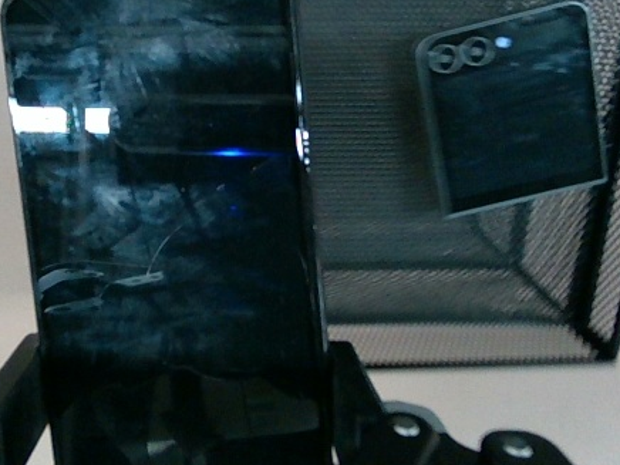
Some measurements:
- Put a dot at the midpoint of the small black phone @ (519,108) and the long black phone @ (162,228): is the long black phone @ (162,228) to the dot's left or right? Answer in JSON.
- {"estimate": "left"}
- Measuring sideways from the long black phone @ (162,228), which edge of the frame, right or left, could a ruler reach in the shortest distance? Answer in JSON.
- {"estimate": "left"}
